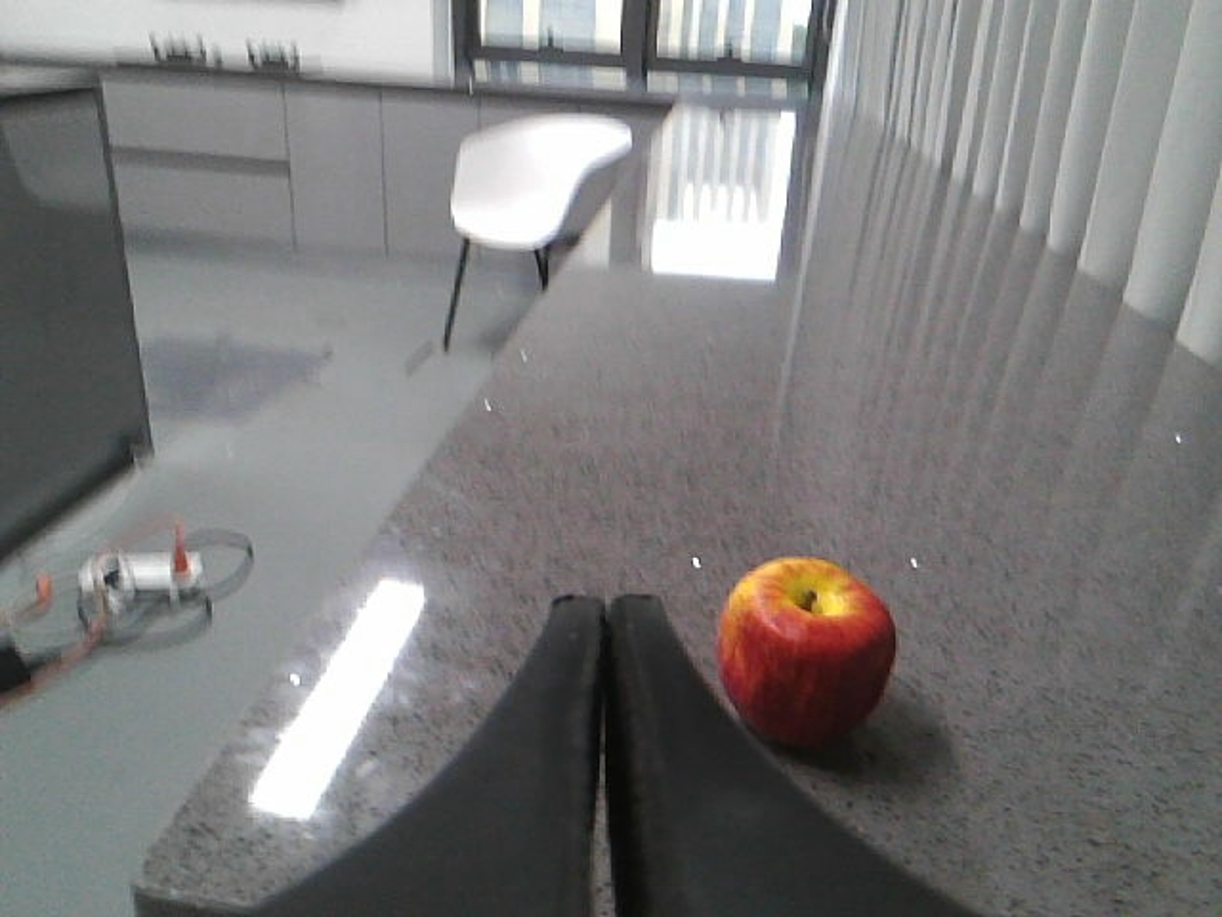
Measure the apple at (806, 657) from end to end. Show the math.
Real size ≈ 7.6 cm
Endpoints: (806, 558), (806, 747)
Size in pixels = 747 - 558 = 189 px
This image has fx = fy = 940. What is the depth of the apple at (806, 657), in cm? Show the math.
Depth = focal length · real size / size in pixels = 940 · 7.6 / 189 = 37.8 cm
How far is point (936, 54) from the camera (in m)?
1.92
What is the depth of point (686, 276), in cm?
107.0
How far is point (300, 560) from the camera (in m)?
2.02
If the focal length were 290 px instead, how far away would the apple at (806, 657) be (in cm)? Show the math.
Depth = focal length · real size / size in pixels = 290 · 7.6 / 189 = 11.7 cm
